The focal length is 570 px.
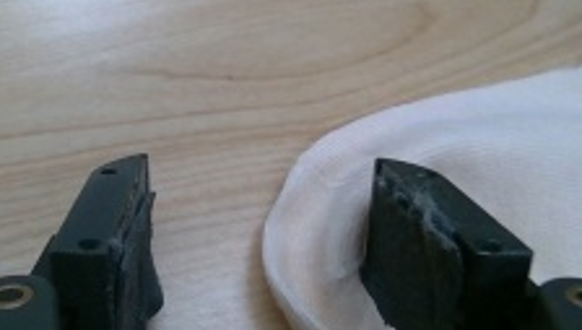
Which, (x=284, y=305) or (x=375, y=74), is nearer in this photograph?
(x=284, y=305)

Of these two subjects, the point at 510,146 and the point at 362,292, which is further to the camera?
the point at 510,146

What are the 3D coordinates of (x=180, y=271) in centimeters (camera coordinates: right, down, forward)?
(-2.1, 2.1, 10.7)

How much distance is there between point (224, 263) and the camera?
4.35 inches

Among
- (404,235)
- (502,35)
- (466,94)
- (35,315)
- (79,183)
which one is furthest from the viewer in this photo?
(502,35)

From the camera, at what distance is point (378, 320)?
97 millimetres

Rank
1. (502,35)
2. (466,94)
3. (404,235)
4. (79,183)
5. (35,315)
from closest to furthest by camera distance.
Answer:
(35,315), (404,235), (79,183), (466,94), (502,35)

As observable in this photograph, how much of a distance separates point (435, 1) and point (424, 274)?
0.382ft

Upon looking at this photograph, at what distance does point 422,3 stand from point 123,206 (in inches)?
4.97

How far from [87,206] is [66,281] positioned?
0.045 feet

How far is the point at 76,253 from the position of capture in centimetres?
6.5

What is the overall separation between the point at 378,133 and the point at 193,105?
4.2 centimetres

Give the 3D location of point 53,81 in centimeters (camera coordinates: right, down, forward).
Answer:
(-5.4, -1.9, 12.2)

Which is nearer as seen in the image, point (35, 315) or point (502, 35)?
point (35, 315)

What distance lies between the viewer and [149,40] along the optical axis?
0.450 ft

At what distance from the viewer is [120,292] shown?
0.069 metres

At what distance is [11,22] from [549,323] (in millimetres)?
124

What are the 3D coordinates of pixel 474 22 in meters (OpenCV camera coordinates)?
(0.052, -0.041, 0.176)

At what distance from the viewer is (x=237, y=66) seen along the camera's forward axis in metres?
0.141

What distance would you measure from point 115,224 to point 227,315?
4.0 cm

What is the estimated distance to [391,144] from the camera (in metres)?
0.121

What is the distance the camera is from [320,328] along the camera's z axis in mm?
104

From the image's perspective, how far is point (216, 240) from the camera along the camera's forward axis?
4.44 inches
